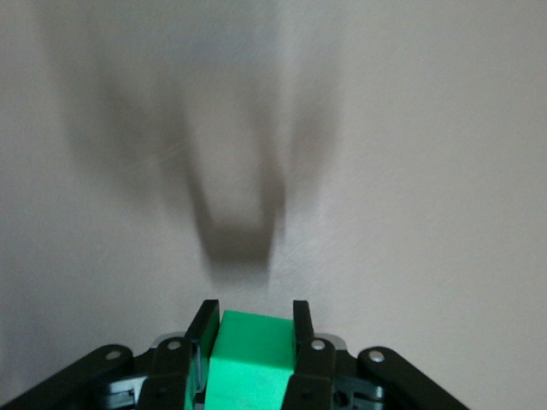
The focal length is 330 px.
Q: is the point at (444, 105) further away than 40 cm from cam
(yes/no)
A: no
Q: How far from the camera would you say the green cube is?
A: around 12.5 cm
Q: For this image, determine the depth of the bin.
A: I can't see the bin here.
